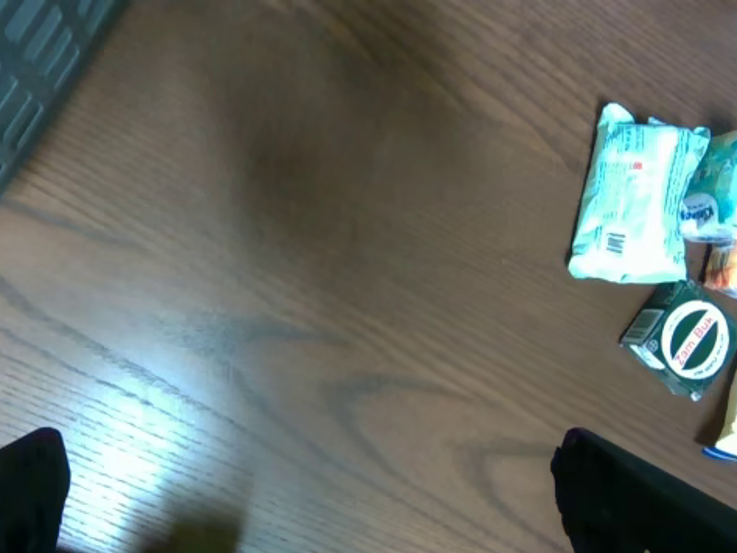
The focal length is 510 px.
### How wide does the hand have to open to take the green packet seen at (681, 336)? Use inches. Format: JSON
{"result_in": 3}

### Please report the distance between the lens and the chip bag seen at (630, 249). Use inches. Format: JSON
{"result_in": 13}

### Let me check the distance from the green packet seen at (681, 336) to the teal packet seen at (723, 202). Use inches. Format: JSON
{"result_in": 4}

